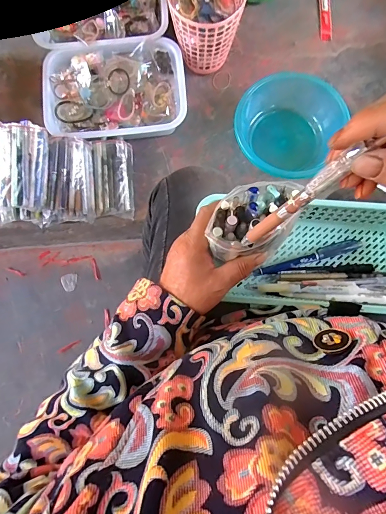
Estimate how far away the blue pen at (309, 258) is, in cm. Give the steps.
Edges: (253, 273), (360, 242)
Real size parallel to the image plane ≈ 14.3 cm
Apparent size = sqrt((360 - 253)^2 + (273 - 242)^2) = 111 px
Focal length ≈ 320 px
Depth = focal length * real size / apparent size = 320 * 14.3 / 111 = 41.2 cm
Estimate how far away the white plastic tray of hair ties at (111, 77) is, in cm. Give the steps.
Edges: (42, 88), (186, 88)
Real size parallel to the image plane ≈ 30.9 cm
Apparent size = 186 - 42 = 144 px
Depth = focal length * real size / apparent size = 320 * 30.9 / 144 = 68.7 cm
